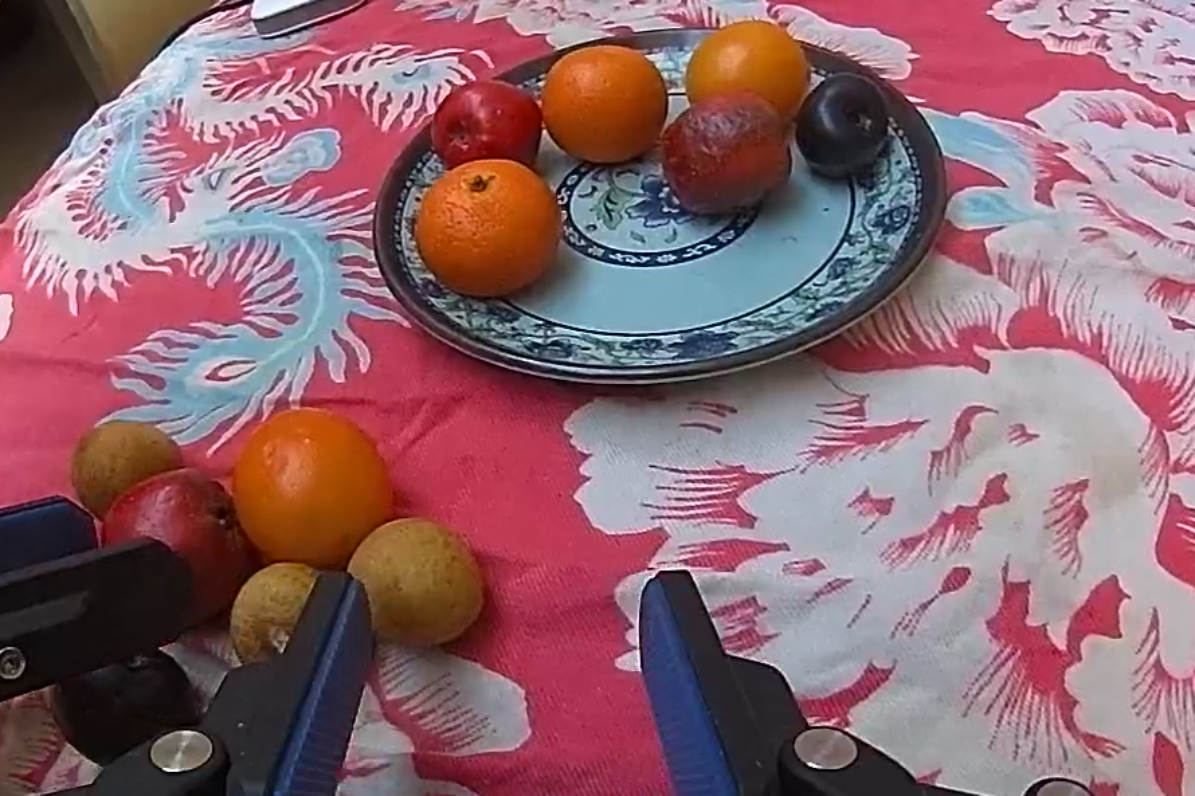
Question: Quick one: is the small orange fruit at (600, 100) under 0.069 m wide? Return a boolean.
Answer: True

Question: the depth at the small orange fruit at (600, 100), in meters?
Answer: The small orange fruit at (600, 100) lies at roughly 0.209 m from the camera.

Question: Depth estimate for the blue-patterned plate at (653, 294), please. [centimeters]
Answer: The range from the camera to the blue-patterned plate at (653, 294) is 18.9 cm.

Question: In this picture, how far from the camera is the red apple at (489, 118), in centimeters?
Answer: In camera coordinates, the red apple at (489, 118) has a depth of 21.3 cm.

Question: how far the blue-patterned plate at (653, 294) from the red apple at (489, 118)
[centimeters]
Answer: The blue-patterned plate at (653, 294) and the red apple at (489, 118) sit about 6.7 cm from each other.

